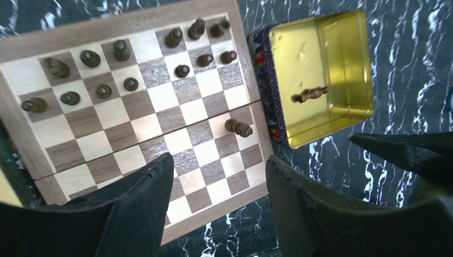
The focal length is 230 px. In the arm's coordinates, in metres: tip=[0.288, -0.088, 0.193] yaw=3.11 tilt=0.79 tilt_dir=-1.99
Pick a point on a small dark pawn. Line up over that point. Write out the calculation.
Small dark pawn: pixel (35, 105)
Where the gripper would land: (176, 126)
Error right in the picture ≈ -0.140 m
Error up in the picture ≈ 0.030 m
Picture right, in the arm's axes = (cos(yaw), sin(yaw)) = (cos(3.11), sin(3.11)) = (-1.000, 0.032)
Picture up, in the arm's axes = (-sin(yaw), cos(yaw)) = (-0.032, -1.000)
Move = error right × picture right + error up × picture up = -0.140 × (-1.000, 0.032) + 0.030 × (-0.032, -1.000) = (0.139, -0.034) m
Target = tip + move = (0.288, -0.088) + (0.139, -0.034) = (0.427, -0.122) m
Length of the move = √(0.139² + (-0.034)²) = 0.143 m
Lined up already (within 0.02 m)? 0.143 ≥ 0.02, so no
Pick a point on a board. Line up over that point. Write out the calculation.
Board: pixel (87, 142)
Where the gripper would land: (176, 126)
Error right in the picture ≈ -0.102 m
Error up in the picture ≈ -0.013 m
Picture right, in the arm's axes = (cos(yaw), sin(yaw)) = (cos(3.11), sin(3.11)) = (-1.000, 0.032)
Picture up, in the arm's axes = (-sin(yaw), cos(yaw)) = (-0.032, -1.000)
Move = error right × picture right + error up × picture up = -0.102 × (-1.000, 0.032) + (-0.013) × (-0.032, -1.000) = (0.102, 0.010) m
Target = tip + move = (0.288, -0.088) + (0.102, 0.010) = (0.390, -0.078) m
Length of the move = √(0.102² + 0.010²) = 0.102 m
Lined up already (within 0.02 m)? 0.102 ≥ 0.02, so no
